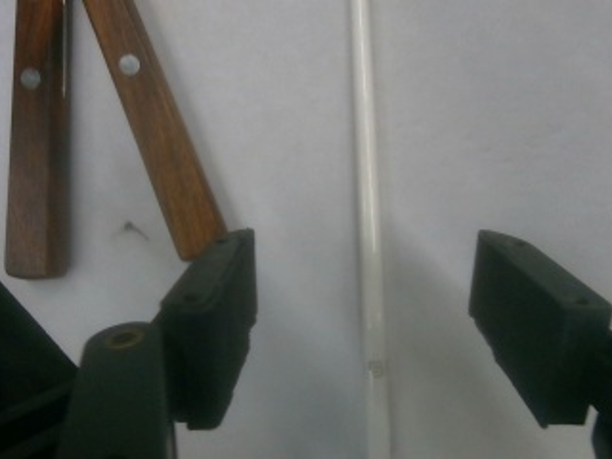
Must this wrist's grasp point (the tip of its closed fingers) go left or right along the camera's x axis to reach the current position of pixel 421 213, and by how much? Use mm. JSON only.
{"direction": "right", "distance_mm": 23}

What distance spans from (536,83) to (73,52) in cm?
14.9

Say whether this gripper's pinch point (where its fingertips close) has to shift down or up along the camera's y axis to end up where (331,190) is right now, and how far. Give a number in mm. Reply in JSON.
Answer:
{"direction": "up", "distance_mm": 19}

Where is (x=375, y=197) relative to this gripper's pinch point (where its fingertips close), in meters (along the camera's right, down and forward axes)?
(0.008, -0.017, 0.020)

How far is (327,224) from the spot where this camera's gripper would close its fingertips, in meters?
0.025

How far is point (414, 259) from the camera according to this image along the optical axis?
0.434ft

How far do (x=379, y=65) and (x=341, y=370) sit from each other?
0.324 feet

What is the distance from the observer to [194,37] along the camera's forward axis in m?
0.136

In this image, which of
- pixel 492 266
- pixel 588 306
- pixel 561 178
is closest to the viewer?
pixel 588 306

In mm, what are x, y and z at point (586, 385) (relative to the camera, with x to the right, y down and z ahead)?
(46, 26, 66)

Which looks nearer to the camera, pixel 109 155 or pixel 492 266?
pixel 492 266

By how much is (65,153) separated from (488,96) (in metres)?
0.136

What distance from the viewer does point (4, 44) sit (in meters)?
0.141

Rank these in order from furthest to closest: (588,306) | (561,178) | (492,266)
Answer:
1. (561,178)
2. (492,266)
3. (588,306)

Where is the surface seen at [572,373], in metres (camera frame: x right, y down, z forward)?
(0.044, 0.024, 0.066)

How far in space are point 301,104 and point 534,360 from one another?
9.8 cm

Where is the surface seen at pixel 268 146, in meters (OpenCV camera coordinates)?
(-0.012, -0.027, 0.135)

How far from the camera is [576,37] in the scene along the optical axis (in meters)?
0.126

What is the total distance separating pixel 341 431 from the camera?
135 mm

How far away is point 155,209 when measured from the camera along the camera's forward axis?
0.138 metres

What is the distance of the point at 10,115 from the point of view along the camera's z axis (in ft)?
0.428

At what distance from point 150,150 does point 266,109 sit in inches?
1.49

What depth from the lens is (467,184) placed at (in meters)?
0.130

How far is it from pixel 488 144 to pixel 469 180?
0.013 metres

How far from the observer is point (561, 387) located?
0.067 metres

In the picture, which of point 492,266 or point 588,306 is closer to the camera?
point 588,306
